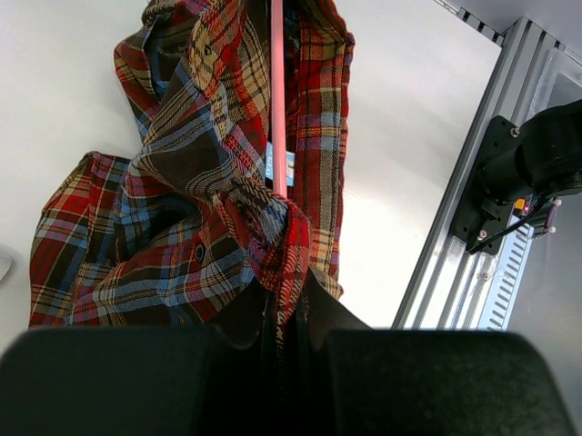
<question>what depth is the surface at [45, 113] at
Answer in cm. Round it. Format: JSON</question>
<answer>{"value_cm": 36}</answer>
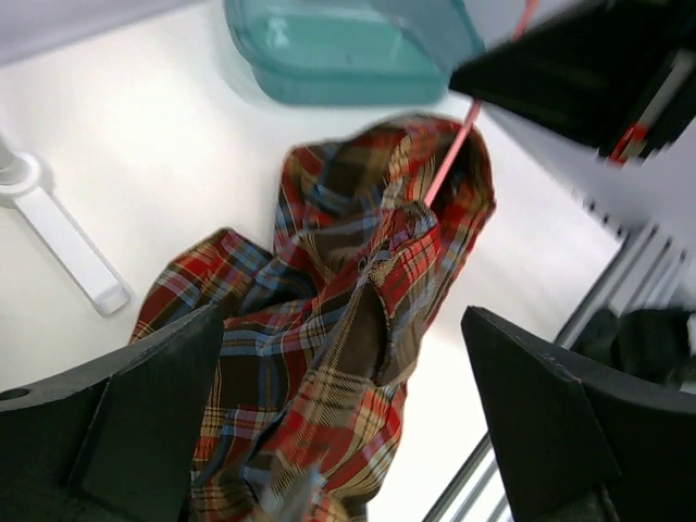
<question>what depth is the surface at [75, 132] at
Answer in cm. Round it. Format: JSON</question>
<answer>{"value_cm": 50}</answer>
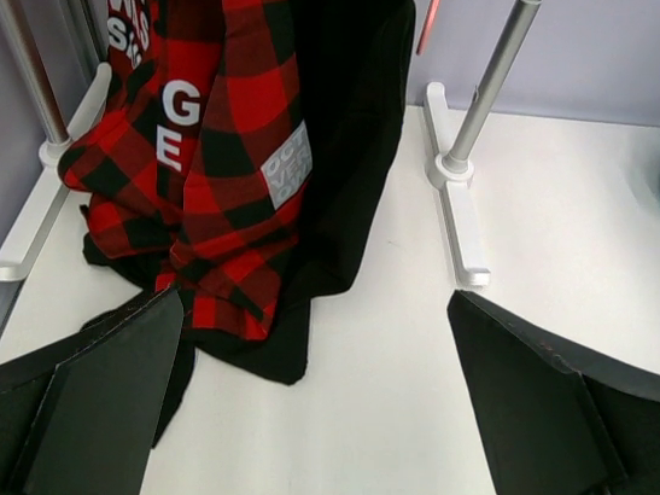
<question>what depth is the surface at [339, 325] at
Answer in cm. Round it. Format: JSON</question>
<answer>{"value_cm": 50}</answer>
